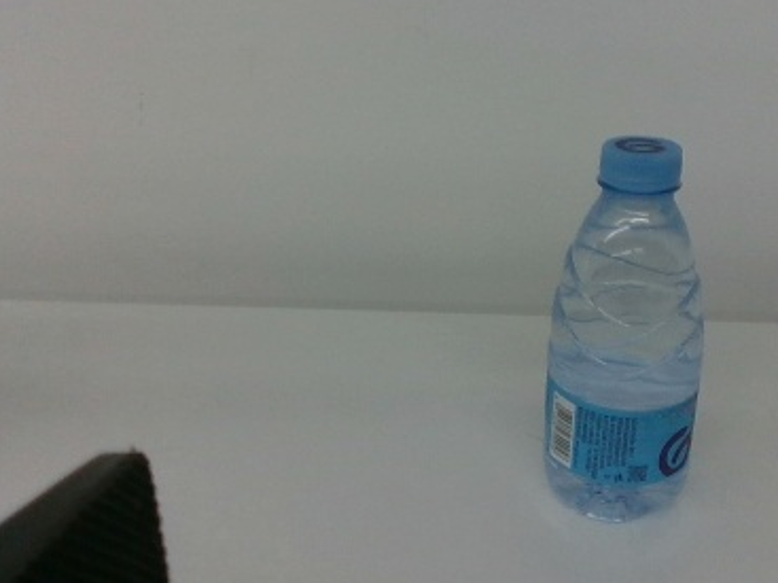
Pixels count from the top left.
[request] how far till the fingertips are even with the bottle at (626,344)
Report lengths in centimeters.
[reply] 23.9 centimeters
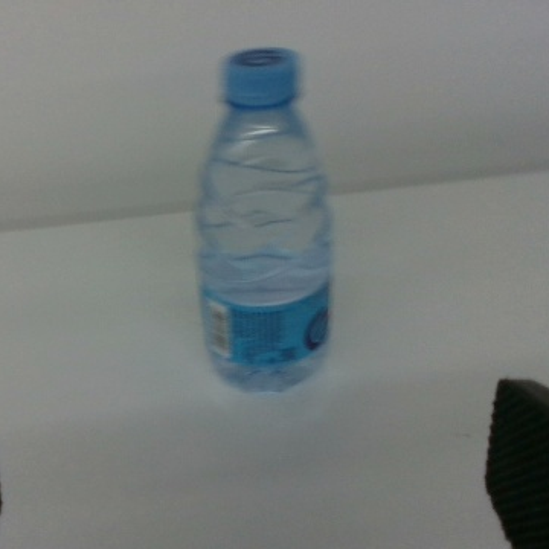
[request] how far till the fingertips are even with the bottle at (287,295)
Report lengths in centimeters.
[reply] 18.1 centimeters
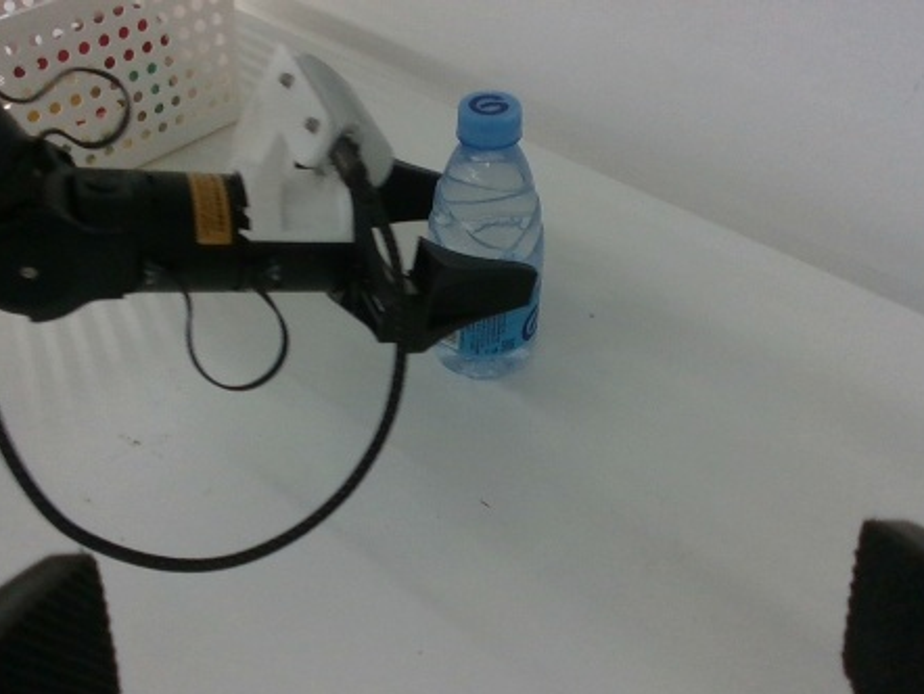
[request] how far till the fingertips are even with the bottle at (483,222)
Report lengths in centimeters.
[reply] 38.8 centimeters
